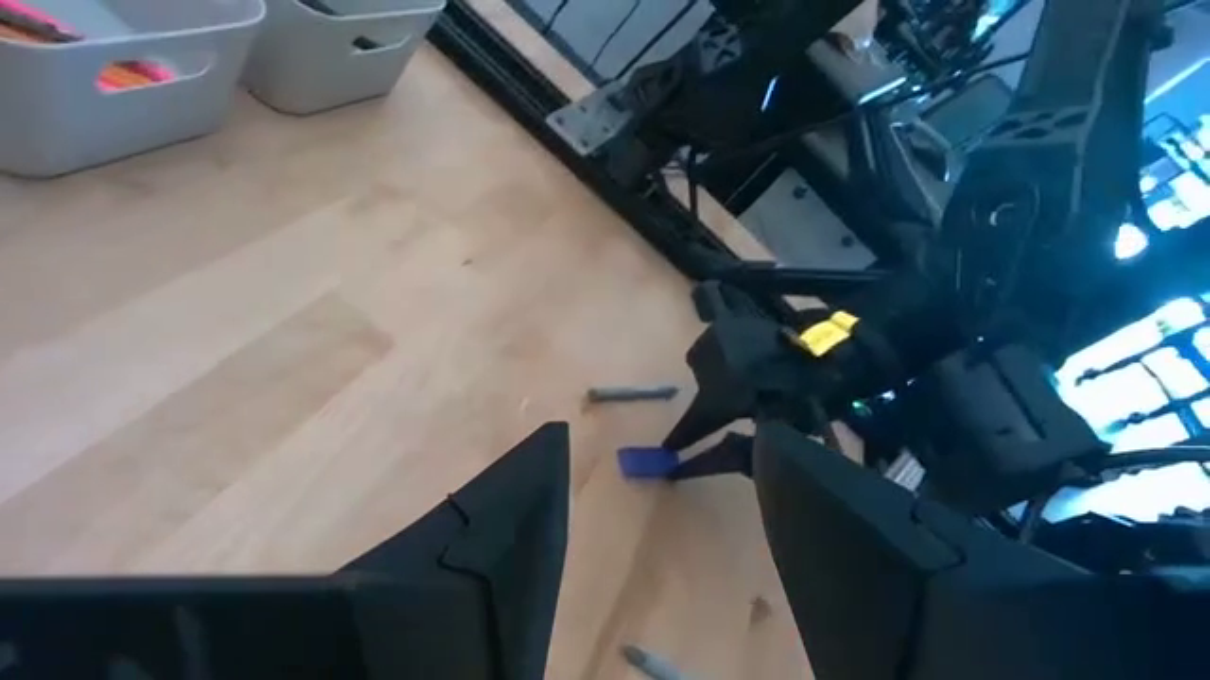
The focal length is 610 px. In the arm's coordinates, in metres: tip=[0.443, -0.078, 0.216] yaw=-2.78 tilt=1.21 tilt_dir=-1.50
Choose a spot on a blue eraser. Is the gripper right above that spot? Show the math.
Blue eraser: pixel (645, 461)
Going straight down, the gripper lands: below the image
Error right in the image ~ 0.169 m
Error up in the image ~ 0.168 m
Image right, in the arm's axes = (cos(yaw), sin(yaw)) = (cos(-2.78), sin(-2.78)) = (-0.935, -0.354)
Image up, in the arm's axes = (-sin(yaw), cos(yaw)) = (0.354, -0.935)
Move = error right * image right + error up * image up = 0.169 * (-0.935, -0.354) + 0.168 * (0.354, -0.935) = (-0.099, -0.217) m
New position = tip + move = (0.443, -0.078) + (-0.099, -0.217) = (0.344, -0.295) m
Length of the move = sqrt((-0.099)**2 + (-0.217)**2) = 0.239 m
Lined up (within 0.02 m)? 0.239 >= 0.02, so no
